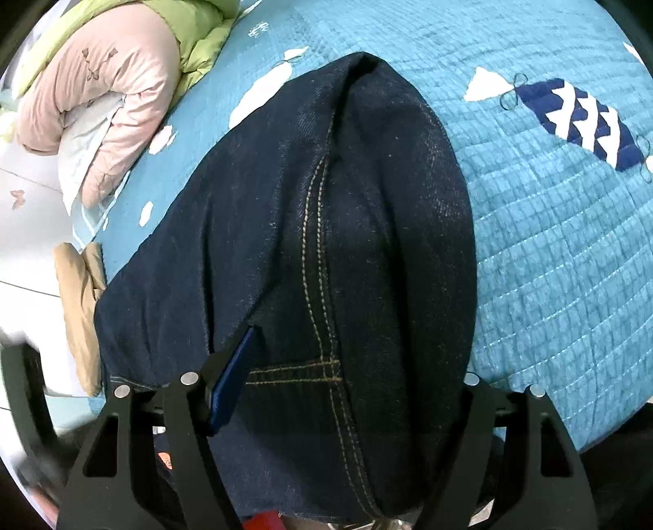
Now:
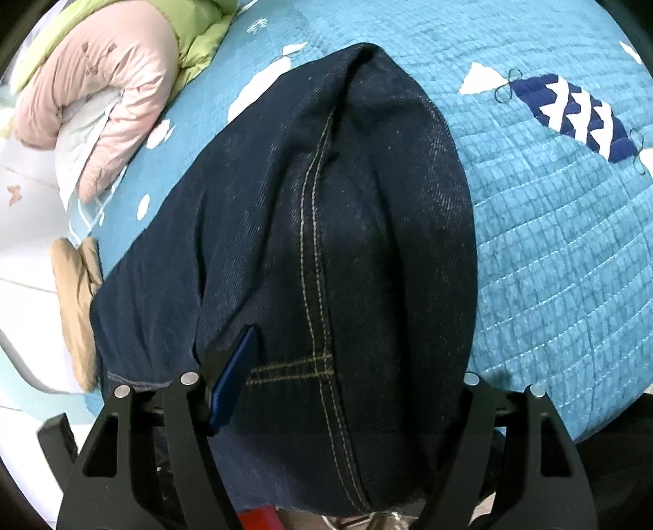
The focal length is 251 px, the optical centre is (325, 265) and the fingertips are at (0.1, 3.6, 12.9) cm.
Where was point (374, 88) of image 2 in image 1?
[374, 94]
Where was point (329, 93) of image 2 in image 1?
[330, 103]
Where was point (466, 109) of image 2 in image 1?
[471, 117]
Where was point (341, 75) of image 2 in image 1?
[342, 83]
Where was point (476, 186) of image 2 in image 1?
[481, 199]
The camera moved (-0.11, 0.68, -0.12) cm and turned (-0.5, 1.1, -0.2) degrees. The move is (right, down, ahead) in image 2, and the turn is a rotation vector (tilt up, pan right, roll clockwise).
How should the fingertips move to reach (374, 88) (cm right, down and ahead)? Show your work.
In image 1: (374, 94)
Lens distortion: too large to triangulate
Depth by eye ≈ 12.3 cm
Right of the camera ≈ 2.9 cm
Down from the camera ≈ -10.8 cm
From the fingertips = (right, down, depth) - fingertips = (2.9, -10.8, 12.3) - (0.1, 3.6, 12.9) = (2.8, -14.4, -0.6) cm
Would closing now pinch that exact spot? no
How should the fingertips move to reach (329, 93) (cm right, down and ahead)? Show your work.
In image 1: (330, 103)
Lens distortion: too large to triangulate
Depth by eye ≈ 13.1 cm
Right of the camera ≈ 0.2 cm
Down from the camera ≈ -10.8 cm
From the fingertips = (right, down, depth) - fingertips = (0.2, -10.8, 13.1) - (0.1, 3.6, 12.9) = (0.1, -14.4, 0.2) cm
Would closing now pinch that exact spot? no
